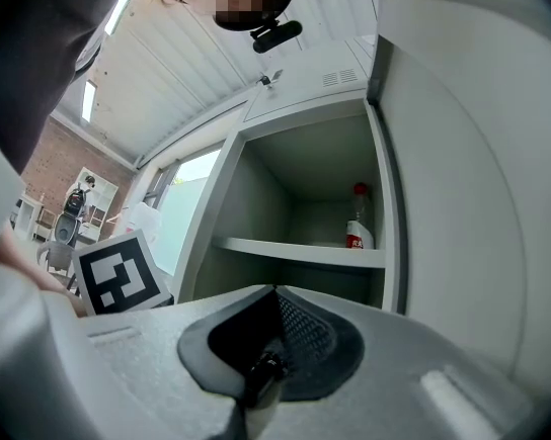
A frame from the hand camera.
What's the z-distance of the bottle at (359,222) from the camera?
376mm
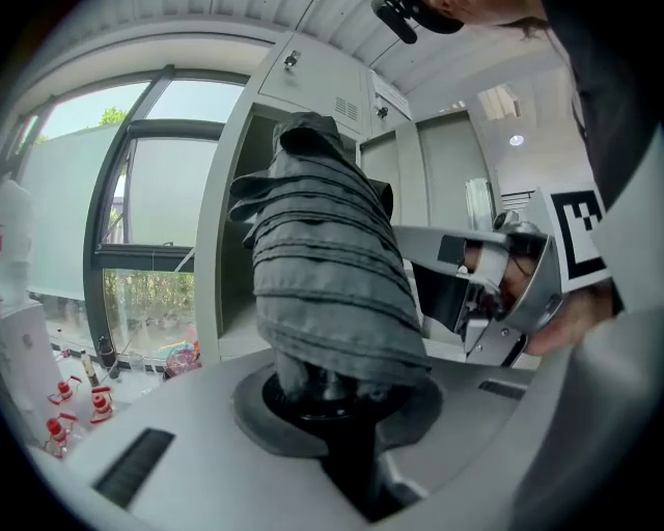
What's the z-distance of the spot at pixel (216,182) from the camera?
183mm
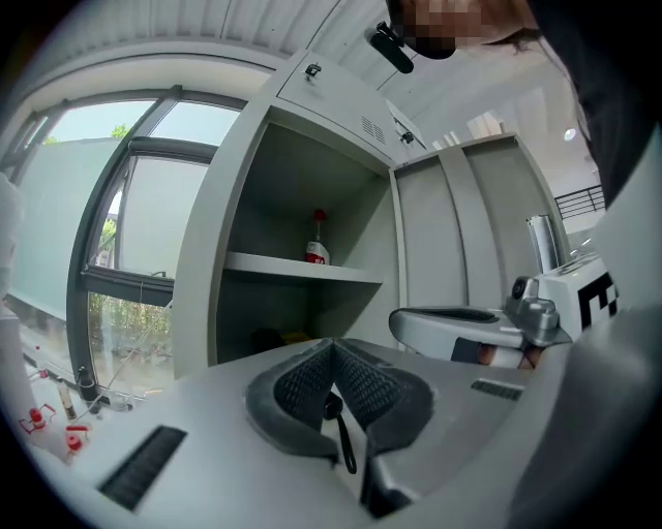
What's the z-distance of the red-capped bottle at (317,248) from the camera?
451mm
